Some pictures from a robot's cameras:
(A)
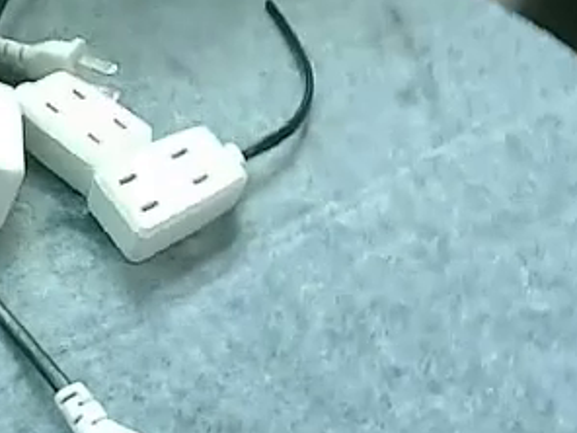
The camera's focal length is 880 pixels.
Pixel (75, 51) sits 36 cm from the camera.
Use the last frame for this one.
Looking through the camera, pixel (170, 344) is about 29 cm away.
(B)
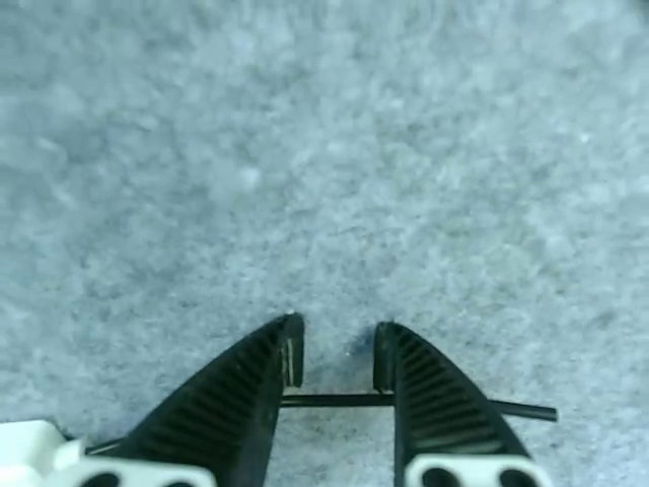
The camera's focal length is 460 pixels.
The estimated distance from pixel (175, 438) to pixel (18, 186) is 6 cm.
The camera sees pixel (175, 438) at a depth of 8 cm.
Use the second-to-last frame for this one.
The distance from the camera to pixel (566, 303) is 35 cm.
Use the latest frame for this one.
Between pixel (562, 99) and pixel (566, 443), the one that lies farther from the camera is pixel (566, 443).
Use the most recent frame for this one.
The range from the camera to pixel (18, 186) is 10 cm.
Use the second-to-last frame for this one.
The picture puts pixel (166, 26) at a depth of 41 cm.
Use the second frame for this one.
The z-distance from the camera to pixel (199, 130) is 9 cm.
